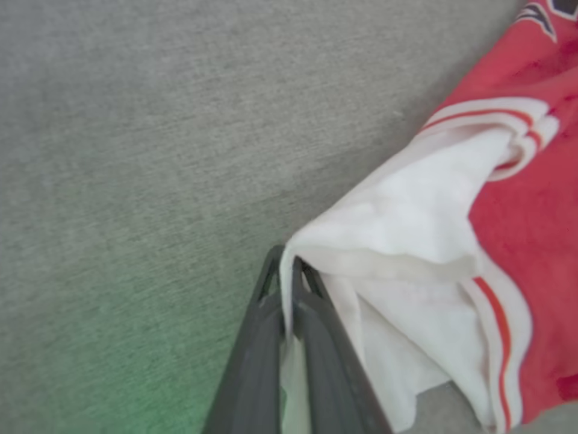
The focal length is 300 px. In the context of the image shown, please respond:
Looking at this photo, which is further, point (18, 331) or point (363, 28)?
point (363, 28)

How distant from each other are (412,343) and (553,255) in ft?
0.242

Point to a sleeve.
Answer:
(388,241)

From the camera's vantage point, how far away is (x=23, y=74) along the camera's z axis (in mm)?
109

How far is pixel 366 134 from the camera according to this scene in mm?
127

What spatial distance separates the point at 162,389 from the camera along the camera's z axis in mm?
98

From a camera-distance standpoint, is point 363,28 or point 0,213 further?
point 363,28

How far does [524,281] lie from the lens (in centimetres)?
11.6

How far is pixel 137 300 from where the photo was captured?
0.332 ft

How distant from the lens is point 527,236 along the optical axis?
12.1 centimetres

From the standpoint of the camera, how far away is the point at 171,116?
114 mm

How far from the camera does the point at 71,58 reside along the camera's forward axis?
0.370 feet

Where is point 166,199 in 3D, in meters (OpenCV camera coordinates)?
(-0.045, -0.006, 0.108)

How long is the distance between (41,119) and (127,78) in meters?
0.034

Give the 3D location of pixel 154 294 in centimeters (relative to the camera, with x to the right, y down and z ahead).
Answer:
(-4.6, 2.7, 10.2)

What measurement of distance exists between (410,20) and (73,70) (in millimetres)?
155

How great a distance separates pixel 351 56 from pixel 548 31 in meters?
0.104

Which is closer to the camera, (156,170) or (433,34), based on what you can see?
(156,170)
